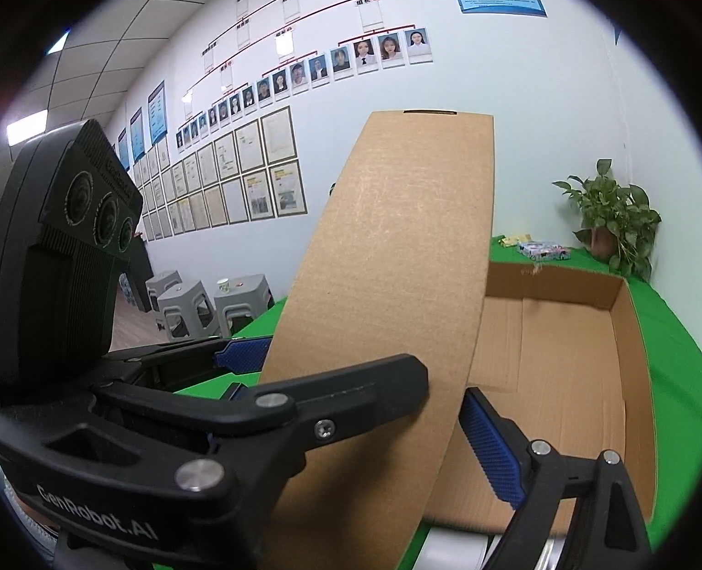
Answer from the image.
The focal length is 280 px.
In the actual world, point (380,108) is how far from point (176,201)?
around 191.2 cm
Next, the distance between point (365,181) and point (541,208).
around 113.4 cm
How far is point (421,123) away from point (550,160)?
around 108.7 cm
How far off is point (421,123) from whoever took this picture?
around 14.9 cm
